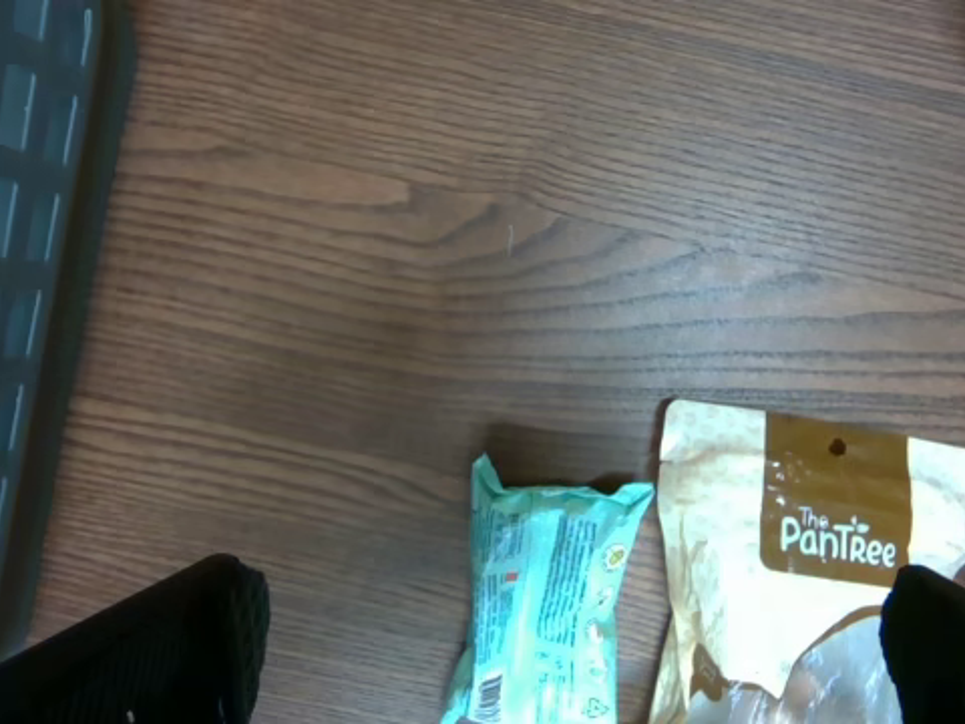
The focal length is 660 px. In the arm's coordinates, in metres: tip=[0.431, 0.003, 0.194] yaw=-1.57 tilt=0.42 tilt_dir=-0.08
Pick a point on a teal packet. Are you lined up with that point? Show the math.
Teal packet: pixel (551, 533)
Where the gripper would land: (552, 421)
Error right in the picture ≈ 0.000 m
Error up in the picture ≈ -0.042 m
Picture right, in the arm's axes = (cos(yaw), sin(yaw)) = (cos(-1.57), sin(-1.57)) = (0.001, -1.000)
Picture up, in the arm's axes = (-sin(yaw), cos(yaw)) = (1.000, 0.001)
Move = error right × picture right + error up × picture up = 0.000 × (0.001, -1.000) + (-0.042) × (1.000, 0.001) = (-0.042, 0.000) m
New position = tip + move = (0.431, 0.003) + (-0.042, 0.000) = (0.389, 0.003) m
Distance to move = √((-0.042)² + 0.000²) = 0.042 m
Lined up (within 0.02 m)? 0.042 ≥ 0.02, so no
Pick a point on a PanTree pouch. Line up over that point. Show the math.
PanTree pouch: pixel (805, 503)
Where the gripper would land: (552, 421)
Error right in the picture ≈ 0.106 m
Error up in the picture ≈ -0.031 m
Picture right, in the arm's axes = (cos(yaw), sin(yaw)) = (cos(-1.57), sin(-1.57)) = (0.001, -1.000)
Picture up, in the arm's axes = (-sin(yaw), cos(yaw)) = (1.000, 0.001)
Move = error right × picture right + error up × picture up = 0.106 × (0.001, -1.000) + (-0.031) × (1.000, 0.001) = (-0.031, -0.106) m
New position = tip + move = (0.431, 0.003) + (-0.031, -0.106) = (0.400, -0.103) m
Distance to move = √((-0.031)² + (-0.106)²) = 0.110 m
Lined up before moving (within 0.02 m)? 0.110 ≥ 0.02, so no
